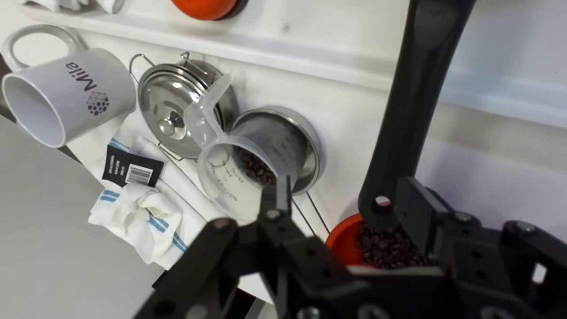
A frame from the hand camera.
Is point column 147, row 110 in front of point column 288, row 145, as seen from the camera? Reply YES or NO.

NO

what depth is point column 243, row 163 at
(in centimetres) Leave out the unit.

29.7

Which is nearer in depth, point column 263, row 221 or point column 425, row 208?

point column 263, row 221

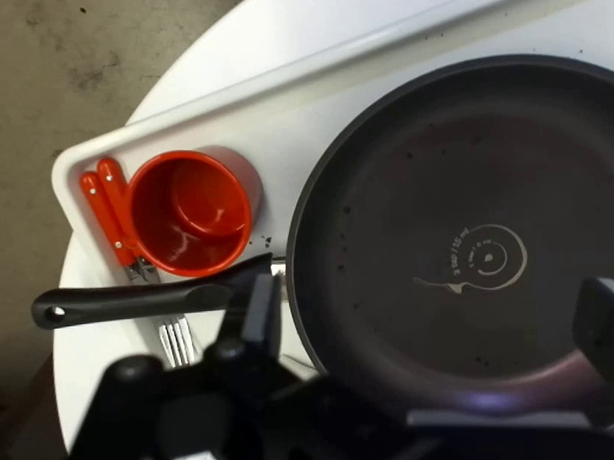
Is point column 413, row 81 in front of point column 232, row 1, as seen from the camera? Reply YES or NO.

YES

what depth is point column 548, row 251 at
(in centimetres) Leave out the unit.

42.6

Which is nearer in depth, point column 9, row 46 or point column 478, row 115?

point column 478, row 115

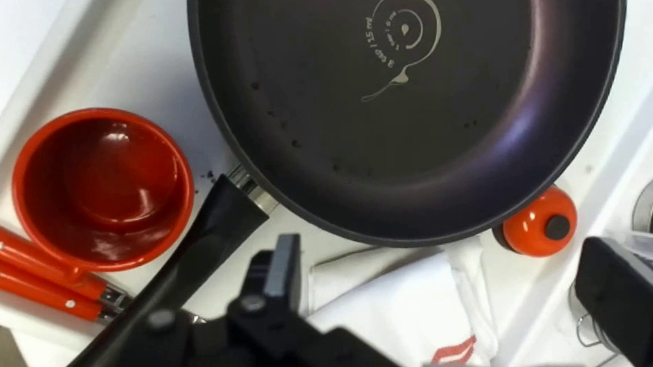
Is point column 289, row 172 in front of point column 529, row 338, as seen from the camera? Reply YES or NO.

YES

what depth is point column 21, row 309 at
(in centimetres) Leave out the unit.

34.2

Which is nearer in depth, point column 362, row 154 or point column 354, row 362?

point column 354, row 362

